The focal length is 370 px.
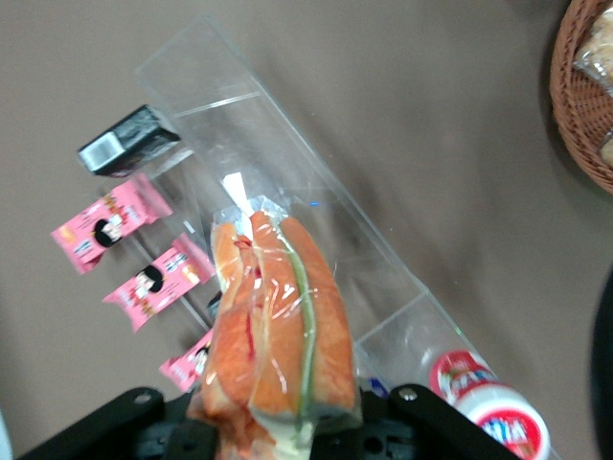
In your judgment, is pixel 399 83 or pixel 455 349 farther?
pixel 399 83

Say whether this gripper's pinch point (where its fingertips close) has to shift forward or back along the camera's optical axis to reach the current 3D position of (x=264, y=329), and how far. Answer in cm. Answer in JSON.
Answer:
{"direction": "back", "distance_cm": 5.1}

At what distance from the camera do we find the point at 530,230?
1.434 ft

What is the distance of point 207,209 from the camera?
0.453 meters

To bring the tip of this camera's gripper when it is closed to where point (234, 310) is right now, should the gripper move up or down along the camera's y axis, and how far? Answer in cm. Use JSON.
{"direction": "up", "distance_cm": 2.8}

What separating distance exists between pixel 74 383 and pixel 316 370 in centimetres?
53.6

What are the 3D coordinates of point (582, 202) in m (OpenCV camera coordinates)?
(0.321, -0.033, 0.431)

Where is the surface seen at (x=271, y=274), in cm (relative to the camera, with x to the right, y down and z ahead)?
(-1.3, 1.4, 11.9)

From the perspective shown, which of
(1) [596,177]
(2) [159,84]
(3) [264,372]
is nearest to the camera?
(3) [264,372]

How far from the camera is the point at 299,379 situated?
0.092m

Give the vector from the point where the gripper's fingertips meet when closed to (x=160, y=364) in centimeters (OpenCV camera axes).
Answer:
(-18.7, 12.3, 32.6)

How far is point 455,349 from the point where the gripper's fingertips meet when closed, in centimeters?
21.2

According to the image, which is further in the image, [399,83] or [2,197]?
[2,197]

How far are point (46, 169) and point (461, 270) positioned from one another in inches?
20.91

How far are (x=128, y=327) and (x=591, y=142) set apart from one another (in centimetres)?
59.5

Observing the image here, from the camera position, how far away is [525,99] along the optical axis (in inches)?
16.63

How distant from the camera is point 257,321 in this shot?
0.108 meters

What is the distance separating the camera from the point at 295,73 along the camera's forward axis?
43.3 centimetres

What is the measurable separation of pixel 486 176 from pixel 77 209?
505mm

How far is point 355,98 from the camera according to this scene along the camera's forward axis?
17.02 inches

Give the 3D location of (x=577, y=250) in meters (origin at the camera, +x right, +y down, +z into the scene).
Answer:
(0.318, 0.024, 0.437)

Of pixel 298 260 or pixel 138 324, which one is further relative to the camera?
pixel 138 324

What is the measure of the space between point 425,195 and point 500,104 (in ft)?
0.440

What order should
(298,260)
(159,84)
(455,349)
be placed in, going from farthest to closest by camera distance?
1. (159,84)
2. (455,349)
3. (298,260)

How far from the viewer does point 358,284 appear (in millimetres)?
454

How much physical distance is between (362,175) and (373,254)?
0.096m

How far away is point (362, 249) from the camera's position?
450 mm
